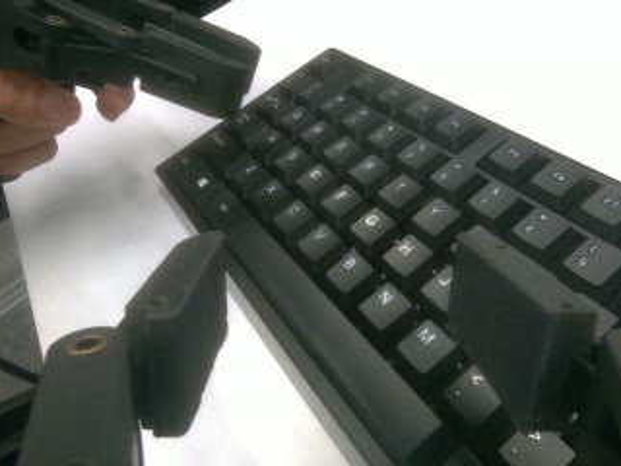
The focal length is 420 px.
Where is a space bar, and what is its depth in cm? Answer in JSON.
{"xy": [392, 412], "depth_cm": 12.2}
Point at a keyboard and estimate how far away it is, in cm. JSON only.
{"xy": [354, 169], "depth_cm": 18.2}
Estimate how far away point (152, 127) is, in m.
0.281
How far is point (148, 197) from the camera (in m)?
0.240
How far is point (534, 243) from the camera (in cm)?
13.9
